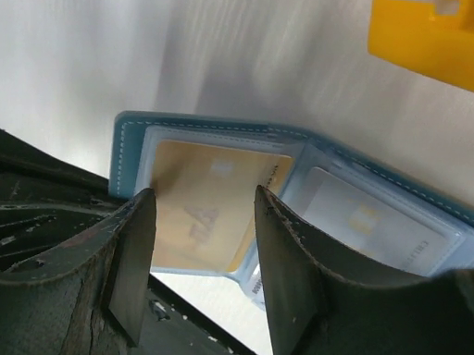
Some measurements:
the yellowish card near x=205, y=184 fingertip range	0.5 cm
